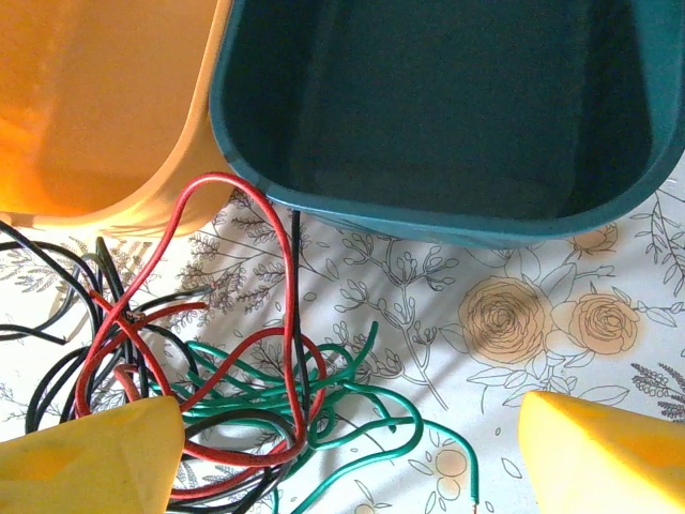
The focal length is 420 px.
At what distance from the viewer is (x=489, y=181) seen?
0.643ft

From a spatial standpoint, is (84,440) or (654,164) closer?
(84,440)

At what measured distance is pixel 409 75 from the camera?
0.708 ft

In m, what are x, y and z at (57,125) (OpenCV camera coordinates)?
(-0.173, -0.079, 0.248)

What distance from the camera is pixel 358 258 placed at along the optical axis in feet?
0.663

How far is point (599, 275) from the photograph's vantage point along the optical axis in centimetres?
18.2

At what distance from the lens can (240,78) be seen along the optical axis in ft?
0.548

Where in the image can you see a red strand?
[244,185]

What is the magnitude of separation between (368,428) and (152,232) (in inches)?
4.94

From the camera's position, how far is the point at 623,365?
17.3 cm

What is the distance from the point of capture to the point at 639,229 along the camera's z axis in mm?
184

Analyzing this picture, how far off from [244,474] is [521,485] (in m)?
0.114

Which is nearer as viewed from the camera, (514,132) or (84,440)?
(84,440)

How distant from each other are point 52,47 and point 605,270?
33.3 cm

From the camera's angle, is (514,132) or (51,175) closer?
(514,132)

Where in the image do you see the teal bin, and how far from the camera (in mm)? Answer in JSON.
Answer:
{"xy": [428, 220], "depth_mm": 133}

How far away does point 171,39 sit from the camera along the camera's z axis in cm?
24.9

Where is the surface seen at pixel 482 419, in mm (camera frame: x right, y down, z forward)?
(58, 69, 177)

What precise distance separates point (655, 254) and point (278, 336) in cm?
17.3
